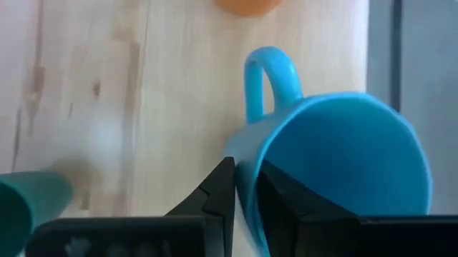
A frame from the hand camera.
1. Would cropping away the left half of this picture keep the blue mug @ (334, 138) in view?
Yes.
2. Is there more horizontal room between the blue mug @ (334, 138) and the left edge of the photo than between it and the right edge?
Yes.
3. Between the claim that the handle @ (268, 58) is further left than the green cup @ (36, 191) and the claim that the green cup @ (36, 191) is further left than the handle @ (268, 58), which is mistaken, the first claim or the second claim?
The first claim.
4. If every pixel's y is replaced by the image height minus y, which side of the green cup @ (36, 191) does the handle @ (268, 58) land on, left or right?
Right.
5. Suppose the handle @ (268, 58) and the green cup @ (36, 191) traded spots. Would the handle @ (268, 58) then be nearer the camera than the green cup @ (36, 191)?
No.
